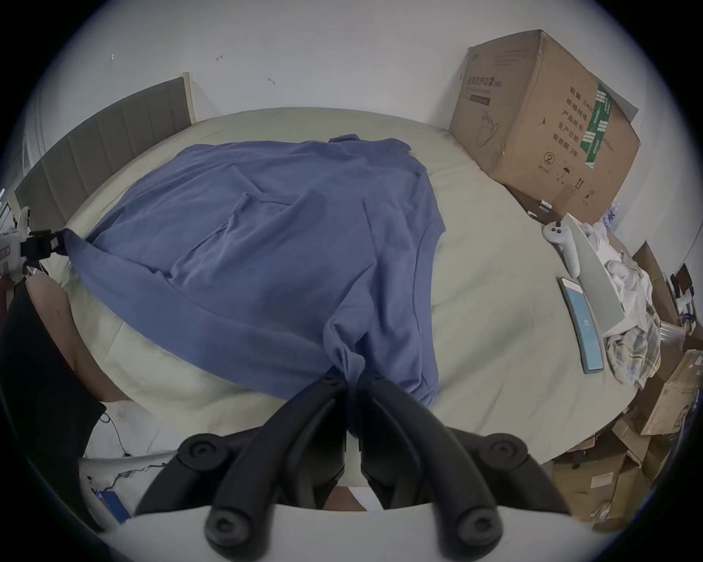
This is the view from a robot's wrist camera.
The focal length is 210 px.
Let me know the depth of the surface at [422, 375]. Use centimetres. -> It's roughly 13.4cm from the lens.
how far past the surface at [287, 321] is the surface at [211, 253], depth-wise
Use centimetres. -> Approximately 2.6cm.
Is the camera closer to the surface at [200, 212] than to the surface at [481, 318]? Return a boolean. -> false
camera to the surface at [530, 325] distance pls
Use centimetres. -> Depth: 17.5cm.
Distance of the surface at [375, 127] from the lens? Use centimetres. -> I'd estimate 55.6cm.
